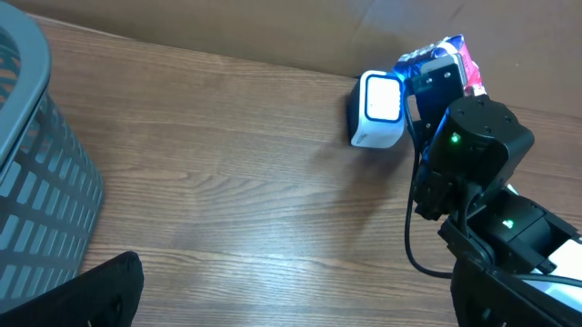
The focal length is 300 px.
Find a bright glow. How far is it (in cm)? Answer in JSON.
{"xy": [383, 108], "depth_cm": 52.9}
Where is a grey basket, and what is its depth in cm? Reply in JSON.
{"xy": [51, 182], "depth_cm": 28.6}
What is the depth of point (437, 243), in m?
0.533
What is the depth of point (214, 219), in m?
0.468
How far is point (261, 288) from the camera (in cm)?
44.5
